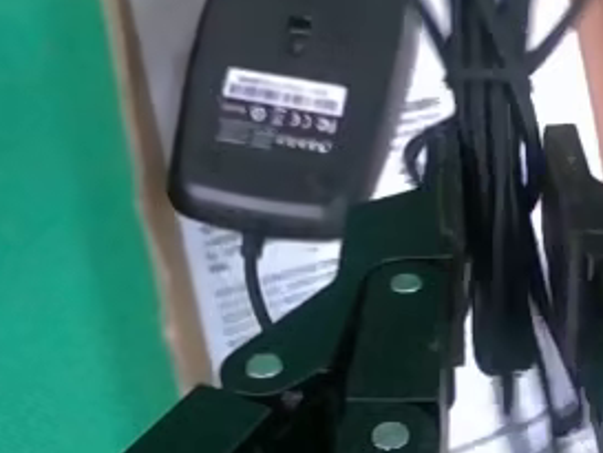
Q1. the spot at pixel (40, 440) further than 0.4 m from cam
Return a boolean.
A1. false

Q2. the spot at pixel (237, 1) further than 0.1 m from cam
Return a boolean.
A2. true

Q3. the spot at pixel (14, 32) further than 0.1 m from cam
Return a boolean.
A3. true

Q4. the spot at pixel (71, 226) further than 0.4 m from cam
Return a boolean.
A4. false

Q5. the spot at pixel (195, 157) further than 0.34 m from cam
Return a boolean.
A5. false

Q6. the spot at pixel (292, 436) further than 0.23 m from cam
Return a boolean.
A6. false

